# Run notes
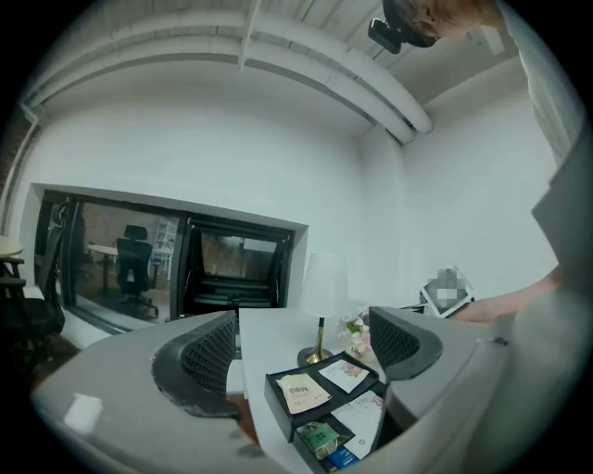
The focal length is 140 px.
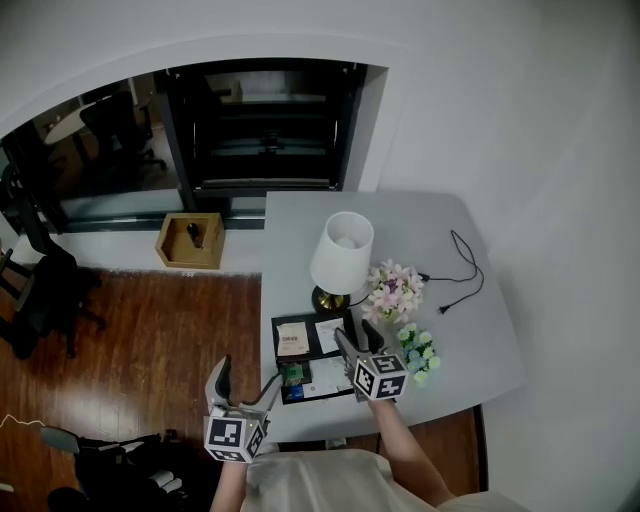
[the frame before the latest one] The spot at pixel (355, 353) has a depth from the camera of 39.5 cm.
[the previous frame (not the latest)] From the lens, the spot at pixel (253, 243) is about 138.2 cm away.
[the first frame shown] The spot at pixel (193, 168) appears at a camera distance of 74.3 cm.
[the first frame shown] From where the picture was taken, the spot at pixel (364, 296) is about 109.9 cm away.
